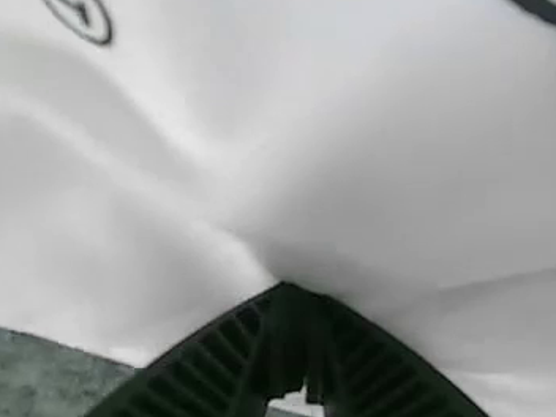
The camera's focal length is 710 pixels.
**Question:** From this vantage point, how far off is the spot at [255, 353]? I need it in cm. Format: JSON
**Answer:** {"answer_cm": 10.9}

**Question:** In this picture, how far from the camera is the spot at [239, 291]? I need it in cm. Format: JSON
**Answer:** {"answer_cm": 13.2}

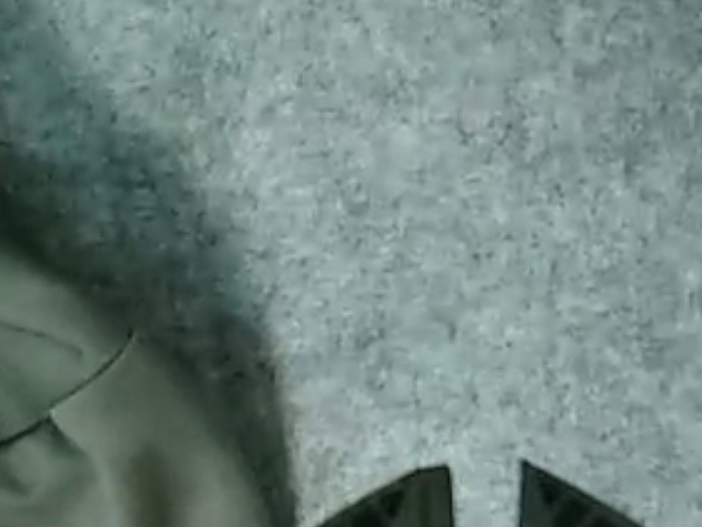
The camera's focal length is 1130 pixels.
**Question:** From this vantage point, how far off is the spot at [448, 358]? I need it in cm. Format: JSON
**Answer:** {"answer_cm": 23.5}

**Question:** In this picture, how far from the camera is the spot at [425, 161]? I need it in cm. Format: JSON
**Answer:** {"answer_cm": 22.9}

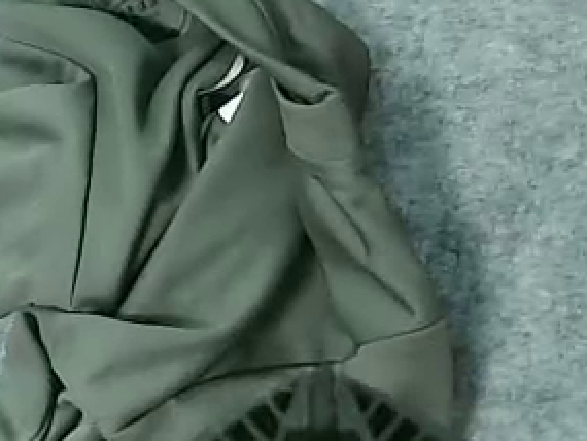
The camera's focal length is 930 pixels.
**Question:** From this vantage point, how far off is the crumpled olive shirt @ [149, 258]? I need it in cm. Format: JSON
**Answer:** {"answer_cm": 29.8}

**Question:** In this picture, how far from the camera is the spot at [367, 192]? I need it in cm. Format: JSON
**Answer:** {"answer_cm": 26.4}

